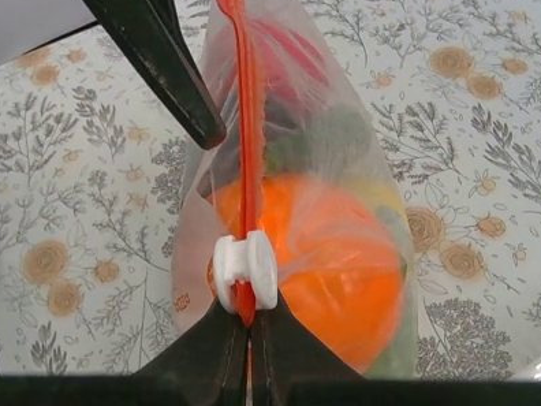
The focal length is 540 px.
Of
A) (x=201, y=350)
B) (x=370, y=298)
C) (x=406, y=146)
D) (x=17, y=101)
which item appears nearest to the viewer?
(x=201, y=350)

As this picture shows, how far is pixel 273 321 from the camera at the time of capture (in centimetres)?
10.3

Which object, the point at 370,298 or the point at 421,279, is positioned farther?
the point at 421,279

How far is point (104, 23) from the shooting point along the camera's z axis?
9.9 centimetres

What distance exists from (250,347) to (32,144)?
0.48 m

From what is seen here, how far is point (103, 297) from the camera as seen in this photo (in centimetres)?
41.6

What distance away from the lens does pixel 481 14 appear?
1.760 ft

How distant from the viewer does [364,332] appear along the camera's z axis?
0.16m

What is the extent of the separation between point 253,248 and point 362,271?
0.218 ft

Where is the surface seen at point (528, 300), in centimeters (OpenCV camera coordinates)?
(18.3, 6.9, 38.3)

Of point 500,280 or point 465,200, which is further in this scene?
point 465,200

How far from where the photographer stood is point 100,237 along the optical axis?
17.54 inches

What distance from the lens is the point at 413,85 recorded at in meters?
0.50

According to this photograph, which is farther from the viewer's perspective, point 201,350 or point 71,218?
point 71,218

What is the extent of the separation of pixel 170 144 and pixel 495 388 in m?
0.47

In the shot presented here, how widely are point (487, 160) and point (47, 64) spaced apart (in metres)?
0.45

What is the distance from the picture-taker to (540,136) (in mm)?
455

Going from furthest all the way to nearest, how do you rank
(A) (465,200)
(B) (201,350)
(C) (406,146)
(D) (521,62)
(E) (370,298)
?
(D) (521,62)
(C) (406,146)
(A) (465,200)
(E) (370,298)
(B) (201,350)

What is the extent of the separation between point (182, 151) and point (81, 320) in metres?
0.17

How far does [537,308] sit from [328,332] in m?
0.29

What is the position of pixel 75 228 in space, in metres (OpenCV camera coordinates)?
(-0.166, 0.022, 0.452)

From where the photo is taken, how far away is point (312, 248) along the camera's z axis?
158mm

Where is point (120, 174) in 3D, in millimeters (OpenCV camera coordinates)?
(-134, -26, 477)
